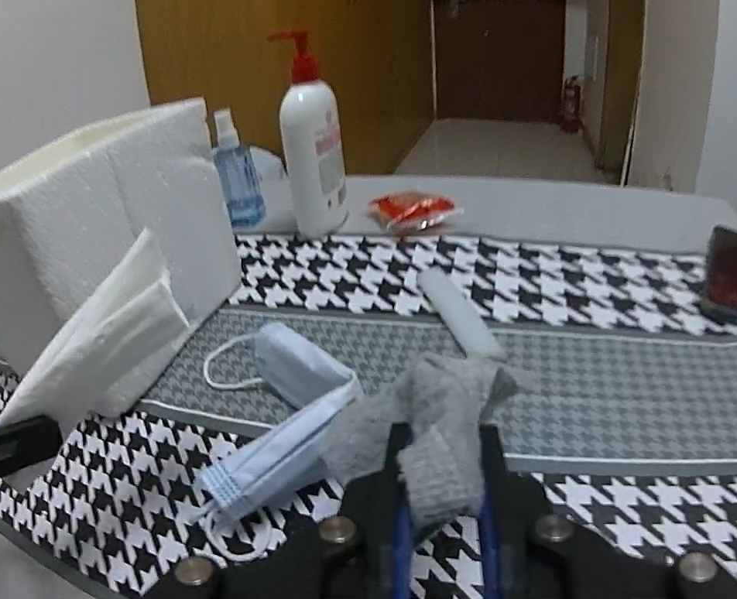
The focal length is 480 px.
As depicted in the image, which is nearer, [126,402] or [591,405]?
[591,405]

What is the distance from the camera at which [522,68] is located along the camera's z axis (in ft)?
10.966

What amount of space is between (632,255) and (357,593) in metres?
0.399

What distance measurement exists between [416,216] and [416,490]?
367 millimetres

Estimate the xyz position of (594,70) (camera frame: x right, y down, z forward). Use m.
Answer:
(1.446, -1.560, 2.648)

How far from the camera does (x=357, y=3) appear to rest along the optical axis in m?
1.897

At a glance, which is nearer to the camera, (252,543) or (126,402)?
(252,543)

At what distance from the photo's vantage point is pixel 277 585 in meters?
0.065

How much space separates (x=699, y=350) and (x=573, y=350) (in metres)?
0.094

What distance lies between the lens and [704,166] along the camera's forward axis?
104.8cm

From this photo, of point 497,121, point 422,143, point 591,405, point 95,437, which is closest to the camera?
point 591,405

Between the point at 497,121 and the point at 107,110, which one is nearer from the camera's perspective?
the point at 107,110

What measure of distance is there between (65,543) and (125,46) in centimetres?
172.8

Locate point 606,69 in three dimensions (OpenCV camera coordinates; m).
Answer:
(1.339, -1.380, 2.292)

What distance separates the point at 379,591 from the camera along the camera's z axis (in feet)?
0.217

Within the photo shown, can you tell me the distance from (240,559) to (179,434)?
0.329 ft

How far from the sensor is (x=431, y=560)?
0.189 m

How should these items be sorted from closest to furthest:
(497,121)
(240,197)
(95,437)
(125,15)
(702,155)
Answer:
(95,437) → (240,197) → (702,155) → (125,15) → (497,121)

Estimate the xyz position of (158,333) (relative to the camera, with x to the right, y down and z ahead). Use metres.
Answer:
(-0.080, 0.012, 0.168)

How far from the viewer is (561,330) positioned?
30.6 centimetres

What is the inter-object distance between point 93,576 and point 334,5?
1984 millimetres

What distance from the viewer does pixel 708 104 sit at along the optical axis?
96.1 cm

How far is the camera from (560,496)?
0.204 meters
